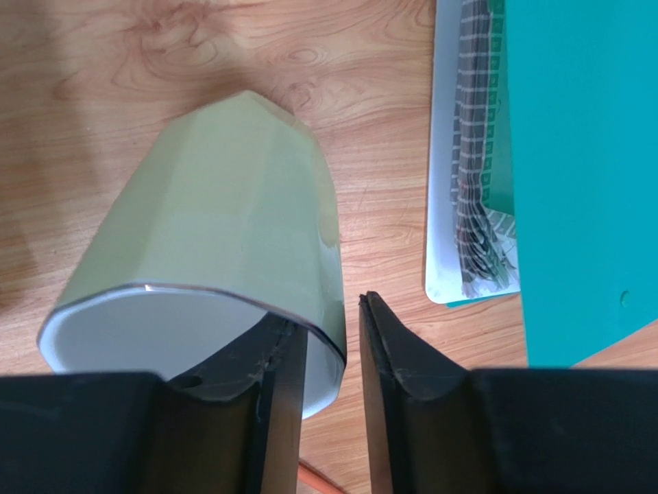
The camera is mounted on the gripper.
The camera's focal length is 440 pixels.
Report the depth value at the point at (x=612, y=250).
approx. 213 mm
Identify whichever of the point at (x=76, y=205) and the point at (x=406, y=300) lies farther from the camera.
the point at (x=406, y=300)
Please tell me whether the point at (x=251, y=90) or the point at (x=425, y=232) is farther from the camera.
the point at (x=425, y=232)
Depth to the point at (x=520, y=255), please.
approx. 184 mm
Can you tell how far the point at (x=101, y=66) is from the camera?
approx. 188 mm
